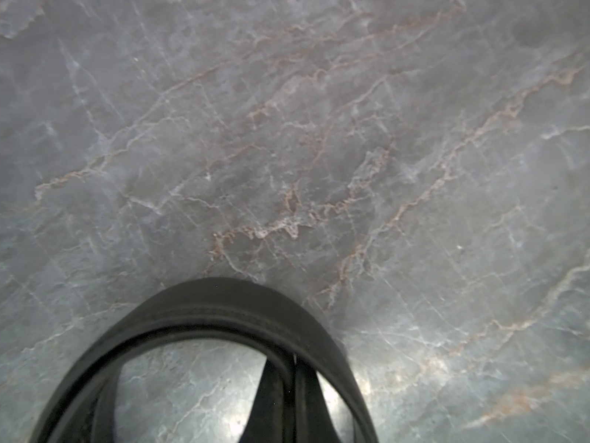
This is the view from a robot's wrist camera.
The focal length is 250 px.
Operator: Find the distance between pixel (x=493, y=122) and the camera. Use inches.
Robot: 3.2 in
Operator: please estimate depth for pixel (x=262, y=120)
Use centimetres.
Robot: 9.4 cm
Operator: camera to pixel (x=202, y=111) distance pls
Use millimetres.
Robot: 101 mm
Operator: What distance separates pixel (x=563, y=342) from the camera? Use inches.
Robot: 3.4 in
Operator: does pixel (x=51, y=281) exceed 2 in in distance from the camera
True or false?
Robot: True
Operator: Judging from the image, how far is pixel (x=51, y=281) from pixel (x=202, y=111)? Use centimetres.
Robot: 11.1 cm
